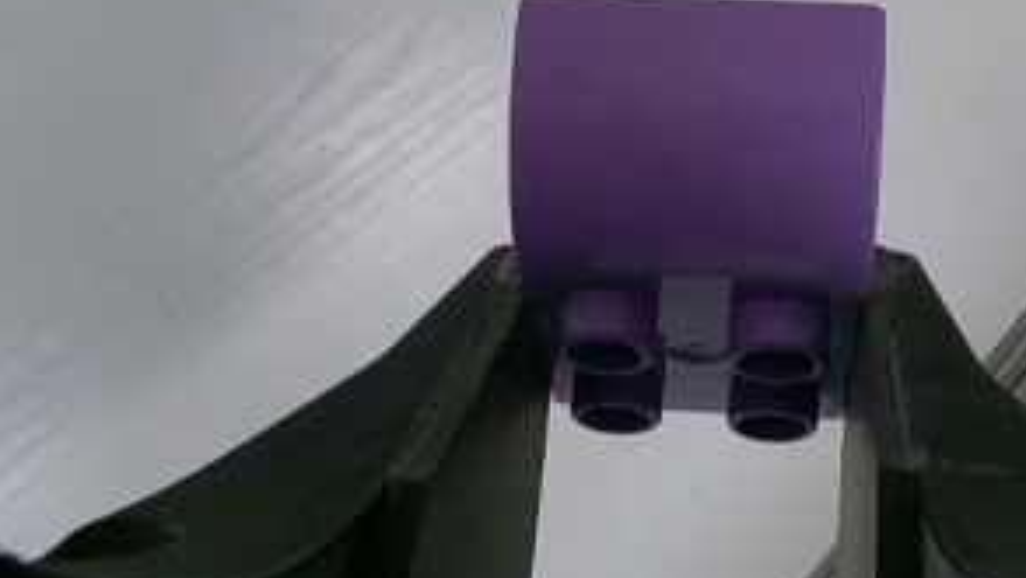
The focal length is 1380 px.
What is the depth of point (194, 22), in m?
0.26
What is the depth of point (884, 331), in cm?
12.1
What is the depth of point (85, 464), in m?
0.25
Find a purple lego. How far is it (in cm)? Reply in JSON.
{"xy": [691, 138], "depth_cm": 12.2}
